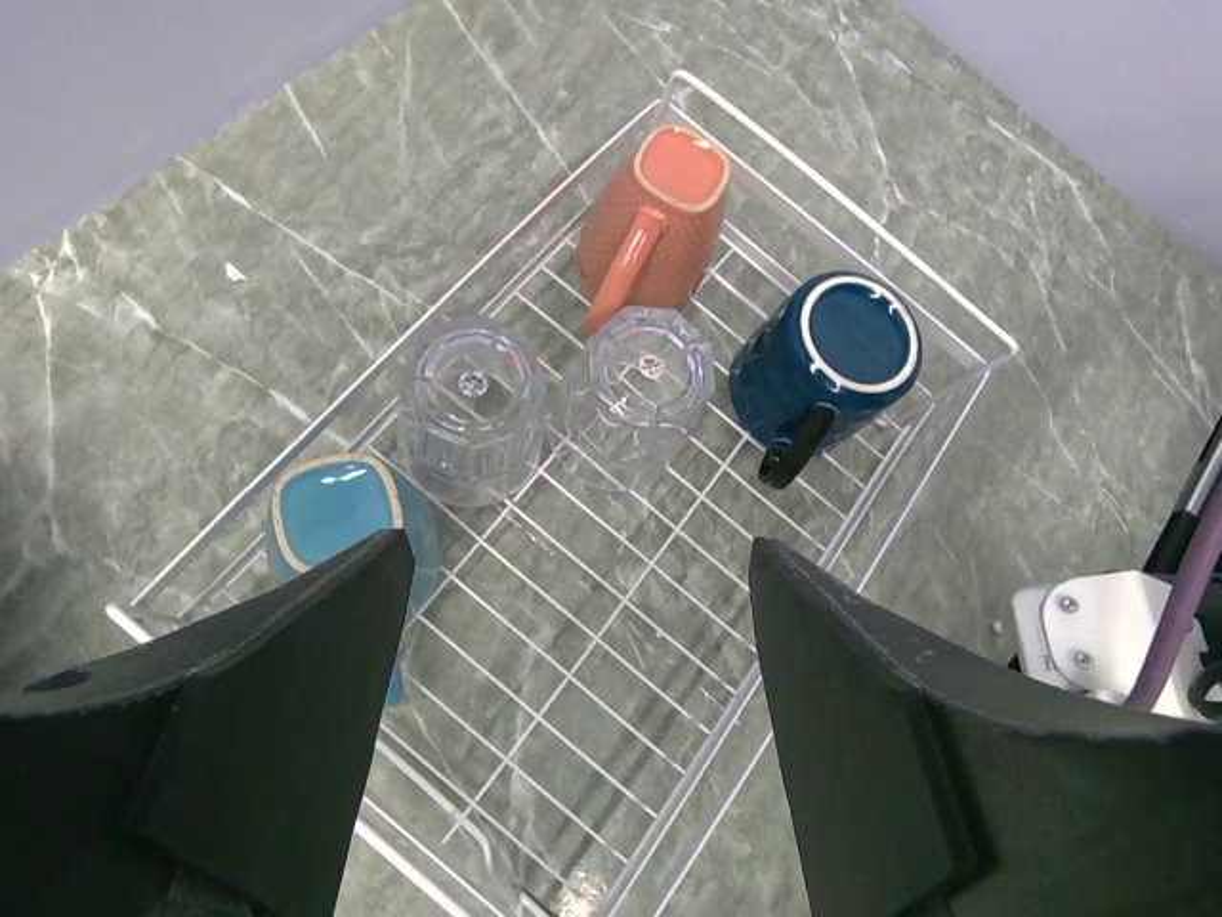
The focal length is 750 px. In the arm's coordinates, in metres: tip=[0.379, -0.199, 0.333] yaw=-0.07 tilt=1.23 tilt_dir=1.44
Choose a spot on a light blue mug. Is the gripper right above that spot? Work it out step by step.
Light blue mug: pixel (333, 501)
Going straight down, the gripper lands at: (499, 668)
Offset right in the image ≈ -0.079 m
Offset up in the image ≈ 0.053 m
Image right, in the arm's axes = (cos(yaw), sin(yaw)) = (cos(-0.07), sin(-0.07)) = (0.998, -0.070)
Image up, in the arm's axes = (-sin(yaw), cos(yaw)) = (0.070, 0.998)
Move = offset right × image right + offset up × image up = -0.079 × (0.998, -0.070) + 0.053 × (0.070, 0.998) = (-0.075, 0.058) m
Target = tip + move = (0.379, -0.199) + (-0.075, 0.058) = (0.304, -0.141) m
Length of the move = √((-0.075)² + 0.058²) = 0.095 m
Lined up (within 0.02 m)? 0.095 ≥ 0.02, so no
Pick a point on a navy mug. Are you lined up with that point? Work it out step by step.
Navy mug: pixel (833, 358)
Going straight down, the gripper lands at: (499, 668)
Offset right in the image ≈ 0.160 m
Offset up in the image ≈ 0.157 m
Image right, in the arm's axes = (cos(yaw), sin(yaw)) = (cos(-0.07), sin(-0.07)) = (0.998, -0.070)
Image up, in the arm's axes = (-sin(yaw), cos(yaw)) = (0.070, 0.998)
Move = offset right × image right + offset up × image up = 0.160 × (0.998, -0.070) + 0.157 × (0.070, 0.998) = (0.171, 0.145) m
Target = tip + move = (0.379, -0.199) + (0.171, 0.145) = (0.550, -0.054) m
Length of the move = √(0.171² + 0.145²) = 0.224 m
Lined up (within 0.02 m)? 0.224 ≥ 0.02, so no
